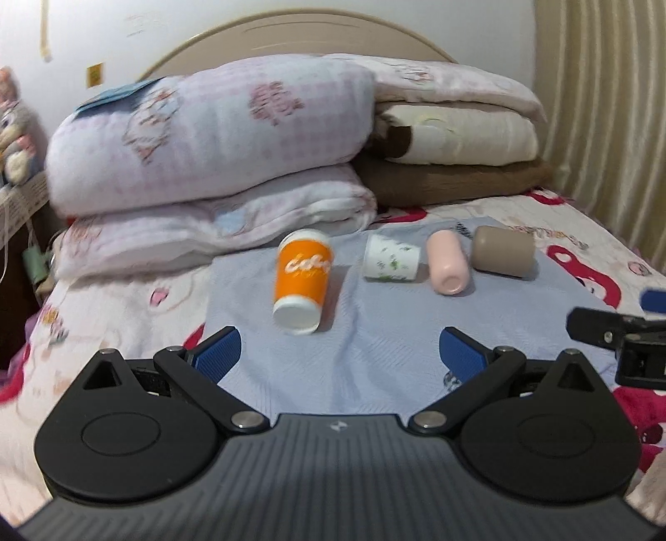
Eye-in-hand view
Is there a light blue cloth in this image? (yes/no)
Yes.
Locate a pink cup and estimate the distance from the camera (cm).
(446, 262), 43.1 cm
What's the camera's distance to the orange paper cup, in cm? Tell me briefly.
Looks like 39.0 cm.
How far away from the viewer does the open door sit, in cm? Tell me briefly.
I can't find the open door in this picture.
Distance of the taupe cup from the lens, in cm? Tell me briefly.
Estimated at 44.8 cm.
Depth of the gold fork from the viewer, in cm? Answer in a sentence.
I can't answer that: there isn't a gold fork in the photo.
Give me the range from the camera to pixel (517, 198). Report lengths in cm. Tell me briefly.
Its depth is about 77.5 cm.
